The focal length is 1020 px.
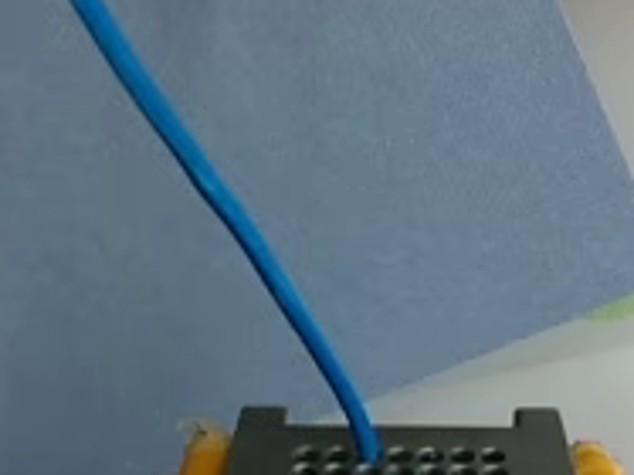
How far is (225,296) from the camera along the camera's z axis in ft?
2.508

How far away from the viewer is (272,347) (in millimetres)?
788

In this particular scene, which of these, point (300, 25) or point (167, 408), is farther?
point (167, 408)

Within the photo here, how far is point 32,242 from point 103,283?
0.057m

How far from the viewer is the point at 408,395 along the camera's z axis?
0.992 metres

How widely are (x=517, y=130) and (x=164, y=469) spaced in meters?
0.424

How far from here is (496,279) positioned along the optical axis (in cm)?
73.9

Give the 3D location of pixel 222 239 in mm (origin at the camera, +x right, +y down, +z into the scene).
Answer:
(-68, 2, 737)

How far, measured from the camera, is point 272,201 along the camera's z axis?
2.351 ft

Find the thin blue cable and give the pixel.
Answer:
(208, 184)

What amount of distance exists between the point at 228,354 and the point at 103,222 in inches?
5.64

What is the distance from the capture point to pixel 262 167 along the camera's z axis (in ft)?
2.305

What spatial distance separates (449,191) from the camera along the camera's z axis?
27.69 inches

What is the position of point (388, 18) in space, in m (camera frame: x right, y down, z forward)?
(0.044, -0.134, 0.641)

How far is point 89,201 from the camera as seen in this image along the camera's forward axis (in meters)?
0.726

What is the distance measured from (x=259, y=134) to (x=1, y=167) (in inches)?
7.01

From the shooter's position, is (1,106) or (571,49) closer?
(571,49)

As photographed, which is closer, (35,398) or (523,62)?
(523,62)
